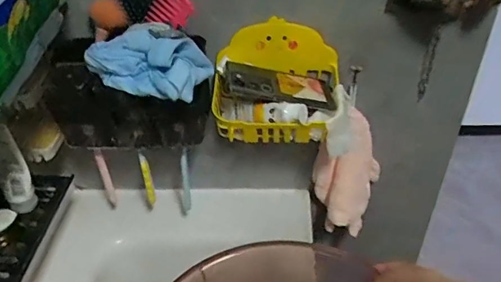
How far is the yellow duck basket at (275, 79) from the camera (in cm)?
68.3
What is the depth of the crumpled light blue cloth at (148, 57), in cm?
59.7
